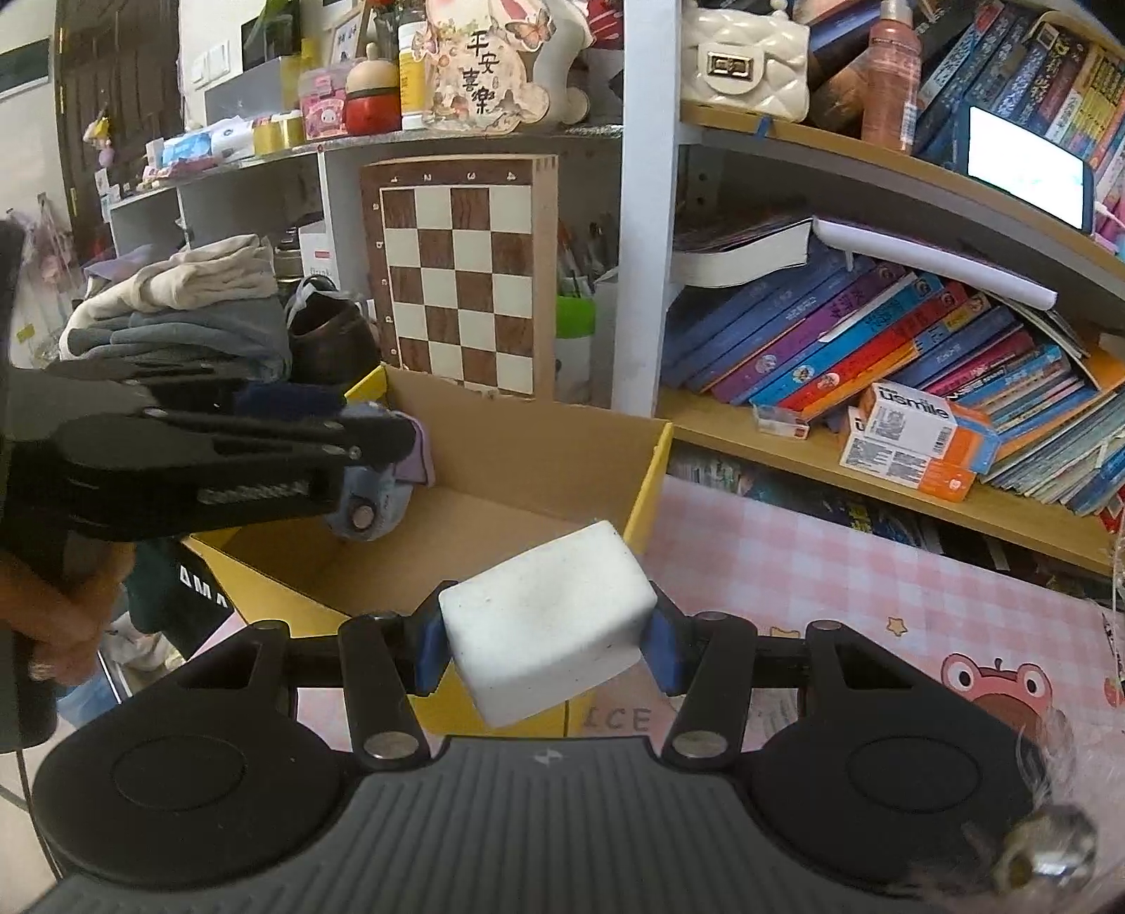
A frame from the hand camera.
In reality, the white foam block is 4.8 cm wide.
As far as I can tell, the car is 21.8 cm from the camera.
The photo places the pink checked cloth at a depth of 37.7 cm.
